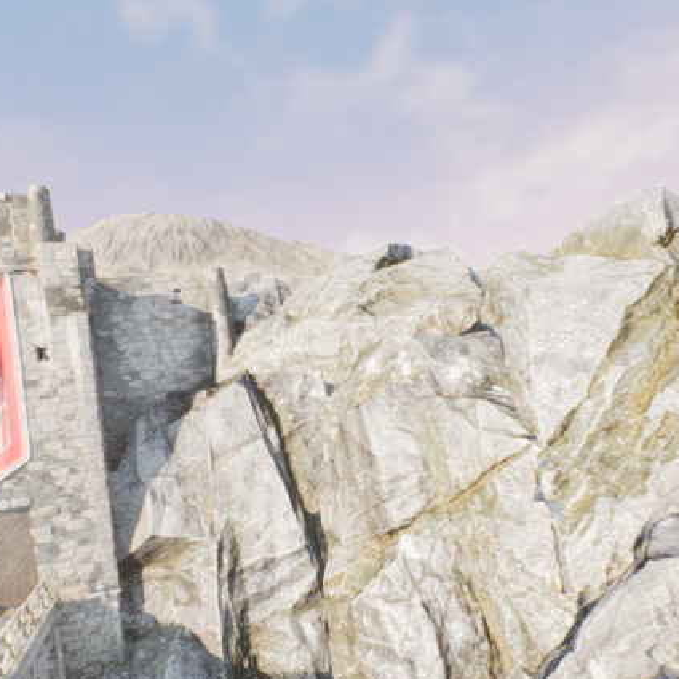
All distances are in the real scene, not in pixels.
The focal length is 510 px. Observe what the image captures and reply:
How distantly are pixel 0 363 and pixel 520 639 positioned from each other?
2131 centimetres

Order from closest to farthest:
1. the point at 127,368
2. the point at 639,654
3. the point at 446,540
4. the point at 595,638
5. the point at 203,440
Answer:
the point at 639,654
the point at 595,638
the point at 446,540
the point at 203,440
the point at 127,368

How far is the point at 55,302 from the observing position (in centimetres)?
2129

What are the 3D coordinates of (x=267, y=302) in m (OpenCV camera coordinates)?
(-4.06, -1.87, 28.70)

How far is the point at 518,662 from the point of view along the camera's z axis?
13.5 metres

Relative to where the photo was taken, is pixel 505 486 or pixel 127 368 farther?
pixel 127 368

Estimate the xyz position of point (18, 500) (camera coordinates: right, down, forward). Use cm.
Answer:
(-1300, 654, 1923)

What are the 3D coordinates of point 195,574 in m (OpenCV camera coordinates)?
(-6.03, 9.87, 19.97)

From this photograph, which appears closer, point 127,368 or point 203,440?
point 203,440

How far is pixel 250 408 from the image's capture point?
23.3 metres

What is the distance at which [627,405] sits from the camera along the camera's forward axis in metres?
15.7

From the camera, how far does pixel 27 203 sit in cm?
2688

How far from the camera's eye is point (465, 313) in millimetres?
22759

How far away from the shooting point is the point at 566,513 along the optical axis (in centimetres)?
1447

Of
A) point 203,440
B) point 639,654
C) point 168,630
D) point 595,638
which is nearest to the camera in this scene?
point 639,654

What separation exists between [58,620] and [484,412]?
18280 mm

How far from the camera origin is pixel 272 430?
2282 centimetres

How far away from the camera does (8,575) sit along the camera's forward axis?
18723mm

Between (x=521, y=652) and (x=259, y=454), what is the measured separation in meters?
12.6

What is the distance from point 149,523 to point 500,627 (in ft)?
47.5

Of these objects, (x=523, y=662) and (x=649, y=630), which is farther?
(x=523, y=662)

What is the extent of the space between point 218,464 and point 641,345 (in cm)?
1681

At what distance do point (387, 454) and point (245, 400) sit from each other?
8.00 meters
